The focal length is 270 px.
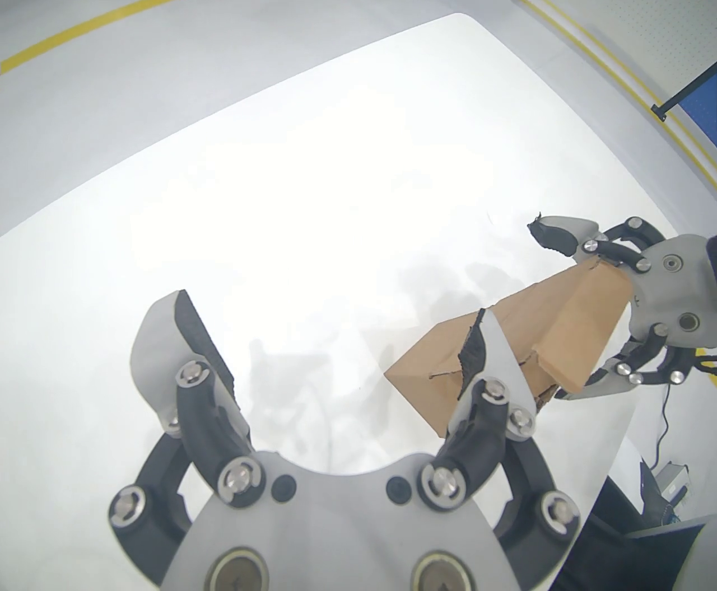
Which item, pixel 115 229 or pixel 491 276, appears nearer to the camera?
pixel 115 229

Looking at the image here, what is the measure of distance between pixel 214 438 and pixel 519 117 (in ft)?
1.806

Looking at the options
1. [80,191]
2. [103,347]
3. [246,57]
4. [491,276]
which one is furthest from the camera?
[246,57]

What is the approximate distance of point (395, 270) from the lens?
279mm

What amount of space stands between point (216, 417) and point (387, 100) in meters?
0.407

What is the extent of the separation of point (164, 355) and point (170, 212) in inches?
8.39

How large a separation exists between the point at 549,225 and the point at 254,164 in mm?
273

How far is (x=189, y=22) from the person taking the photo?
1.174 m

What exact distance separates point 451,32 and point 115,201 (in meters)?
0.565

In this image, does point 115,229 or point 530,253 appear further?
point 530,253

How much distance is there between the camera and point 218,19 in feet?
3.967

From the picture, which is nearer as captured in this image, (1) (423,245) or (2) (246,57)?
(1) (423,245)

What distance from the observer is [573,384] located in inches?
4.50

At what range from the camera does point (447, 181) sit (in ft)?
1.072

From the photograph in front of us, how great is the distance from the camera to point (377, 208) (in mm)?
293

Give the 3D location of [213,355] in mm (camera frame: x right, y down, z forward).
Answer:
(-46, 20, 94)

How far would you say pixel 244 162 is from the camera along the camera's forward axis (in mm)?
270

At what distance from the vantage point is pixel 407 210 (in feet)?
0.988

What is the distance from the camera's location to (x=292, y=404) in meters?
0.224

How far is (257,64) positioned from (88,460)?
1.562m

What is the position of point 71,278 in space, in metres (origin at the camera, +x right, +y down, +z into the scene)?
(-0.225, -0.017, 0.209)

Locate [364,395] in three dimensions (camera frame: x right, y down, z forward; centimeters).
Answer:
(2.0, 8.5, 23.9)

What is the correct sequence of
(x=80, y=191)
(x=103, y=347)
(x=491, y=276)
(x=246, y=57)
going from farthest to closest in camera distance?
(x=246, y=57)
(x=491, y=276)
(x=80, y=191)
(x=103, y=347)
